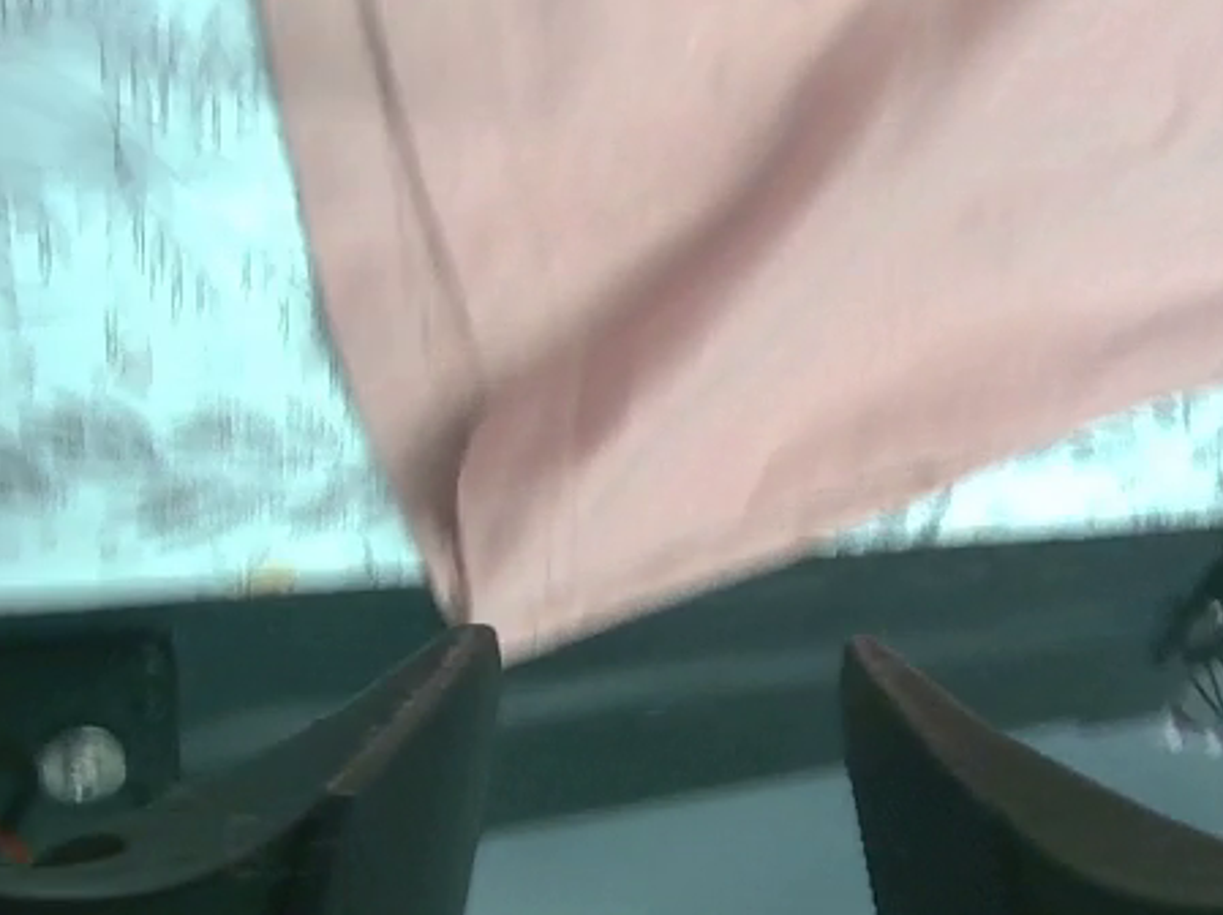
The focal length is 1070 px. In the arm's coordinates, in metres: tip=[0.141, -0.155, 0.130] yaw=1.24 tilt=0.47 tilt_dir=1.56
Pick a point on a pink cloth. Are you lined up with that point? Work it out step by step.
Pink cloth: at (755, 200)
Where the gripper would land: (434, 281)
Error right in the picture ~ 0.076 m
Error up in the picture ~ 0.005 m
Picture right, in the arm's axes = (cos(yaw), sin(yaw)) = (cos(1.24), sin(1.24)) = (0.325, 0.946)
Picture up, in the arm's axes = (-sin(yaw), cos(yaw)) = (-0.946, 0.325)
Move = error right * picture right + error up * picture up = 0.076 * (0.325, 0.946) + 0.005 * (-0.946, 0.325) = (0.020, 0.074) m
New position = tip + move = (0.141, -0.155) + (0.020, 0.074) = (0.161, -0.081) m
Distance to move = sqrt(0.020**2 + 0.074**2) = 0.077 m
Lined up (within 0.02 m)? 0.077 >= 0.02, so no
